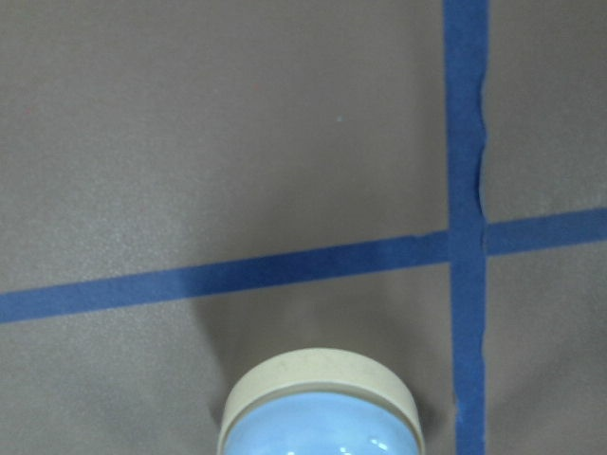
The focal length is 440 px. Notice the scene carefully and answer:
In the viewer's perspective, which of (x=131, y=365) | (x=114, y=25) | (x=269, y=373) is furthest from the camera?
(x=131, y=365)

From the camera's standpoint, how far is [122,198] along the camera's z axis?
0.417 ft

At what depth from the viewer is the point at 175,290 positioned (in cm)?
13.8

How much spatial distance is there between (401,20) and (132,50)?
2.64 inches

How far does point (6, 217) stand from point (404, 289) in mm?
122

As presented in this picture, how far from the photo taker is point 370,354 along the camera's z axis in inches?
5.79

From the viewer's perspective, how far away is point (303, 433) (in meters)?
0.113

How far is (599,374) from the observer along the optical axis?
0.151 m

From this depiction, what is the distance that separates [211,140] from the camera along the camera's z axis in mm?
120

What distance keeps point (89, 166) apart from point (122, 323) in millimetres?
53

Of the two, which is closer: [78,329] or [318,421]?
[318,421]

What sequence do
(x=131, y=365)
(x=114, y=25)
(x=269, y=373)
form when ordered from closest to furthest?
1. (x=114, y=25)
2. (x=269, y=373)
3. (x=131, y=365)

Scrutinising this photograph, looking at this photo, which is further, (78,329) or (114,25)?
(78,329)

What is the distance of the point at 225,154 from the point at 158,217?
0.028 meters

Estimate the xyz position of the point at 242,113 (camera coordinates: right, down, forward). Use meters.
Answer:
(-0.016, -0.031, 0.117)

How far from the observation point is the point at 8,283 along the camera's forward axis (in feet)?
0.455

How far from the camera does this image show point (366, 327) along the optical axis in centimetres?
14.3

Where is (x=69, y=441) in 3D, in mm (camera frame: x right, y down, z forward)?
(-88, 80, 164)

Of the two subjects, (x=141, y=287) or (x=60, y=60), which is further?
(x=141, y=287)

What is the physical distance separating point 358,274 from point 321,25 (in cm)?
7.1

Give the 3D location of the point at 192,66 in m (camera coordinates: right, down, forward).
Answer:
(-0.028, -0.041, 0.112)

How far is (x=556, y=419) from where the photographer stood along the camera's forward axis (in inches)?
6.25
